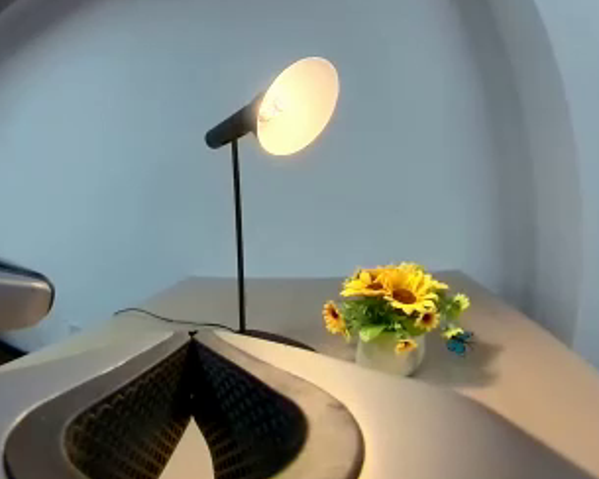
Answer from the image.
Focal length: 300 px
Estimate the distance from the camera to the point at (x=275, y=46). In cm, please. 99.1 cm.
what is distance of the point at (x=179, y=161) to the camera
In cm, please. 109.1 cm.
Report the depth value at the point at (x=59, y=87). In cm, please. 108.2 cm.
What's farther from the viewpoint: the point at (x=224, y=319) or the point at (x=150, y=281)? The point at (x=150, y=281).
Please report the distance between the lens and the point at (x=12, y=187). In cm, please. 121.8 cm.
